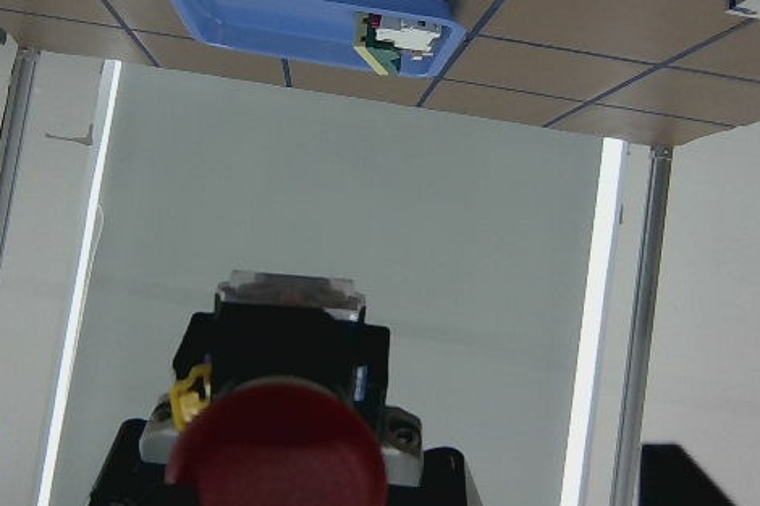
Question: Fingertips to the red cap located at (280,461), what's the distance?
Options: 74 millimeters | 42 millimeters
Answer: 42 millimeters

